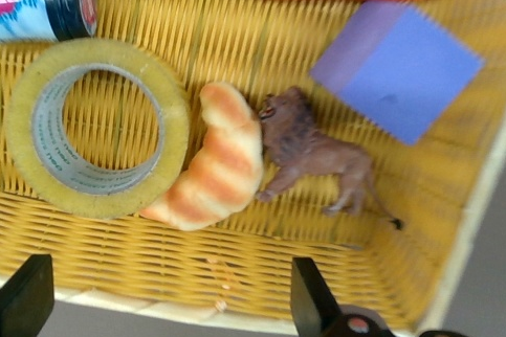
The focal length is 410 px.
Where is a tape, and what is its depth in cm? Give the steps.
Pixel: (85, 189)
Edge pixels: (9, 102), (184, 152)
Size in pixels = sqrt((184 - 9)^2 + (152 - 102)^2) = 182 px
Physical size: about 11.0 cm
Depth = focal length * physical size / size in pixels = 410 * 11.0 / 182 = 24.8 cm
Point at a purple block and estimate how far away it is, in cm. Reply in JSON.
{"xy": [394, 65], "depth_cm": 22.6}
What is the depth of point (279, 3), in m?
0.276
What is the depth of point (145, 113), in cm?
30.2
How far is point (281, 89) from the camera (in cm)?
29.3
